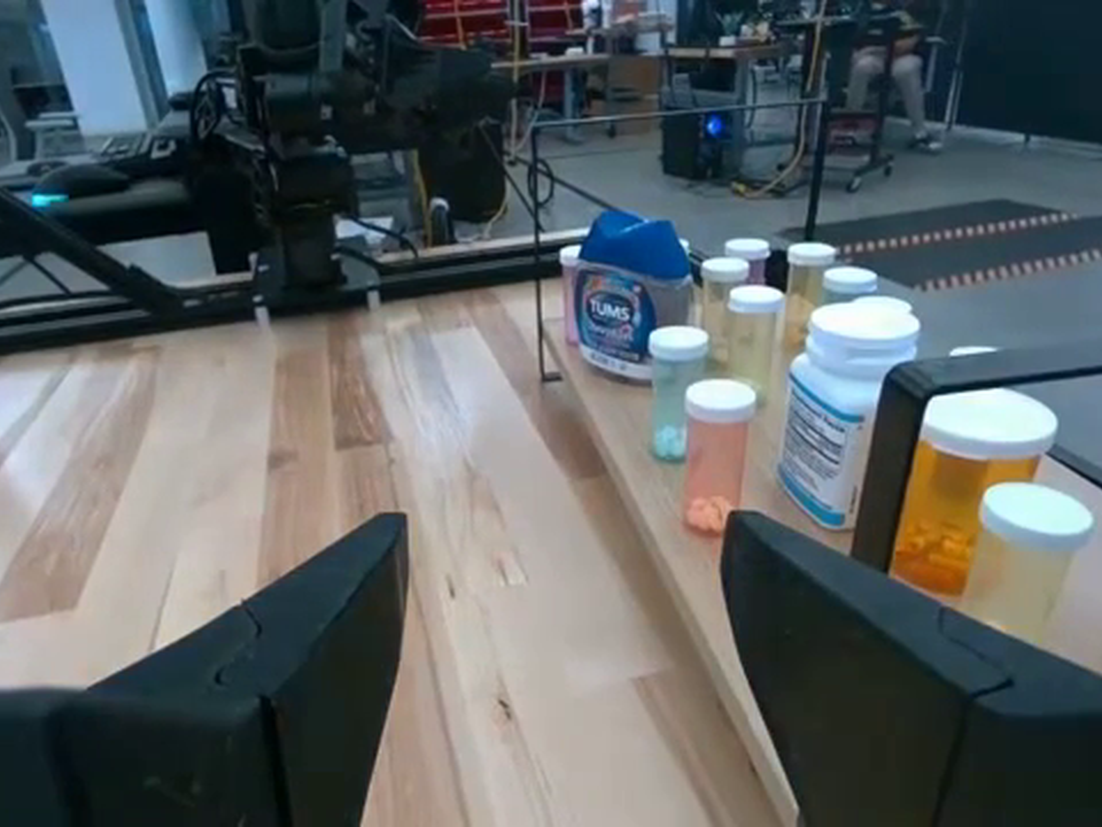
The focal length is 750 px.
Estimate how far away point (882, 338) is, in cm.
27.1
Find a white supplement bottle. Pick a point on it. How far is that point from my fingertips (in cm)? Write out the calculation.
Where the fingertips would meet: at (575, 547), depth ≈ 10.9 cm
White supplement bottle: at (862, 336), depth ≈ 27.4 cm
Forward = object depth − fingertip depth = 27.4 − 10.9 = 16.5 cm
Right of the fingertips ≈ 12.2 cm
Down from the fingertips ≈ -5.0 cm
Total distance = √(forward² + right² + down²) = √(16.5² + 12.2² + (-5.0)²) = 21.1 cm
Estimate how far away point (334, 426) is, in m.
0.52
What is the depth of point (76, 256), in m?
0.68
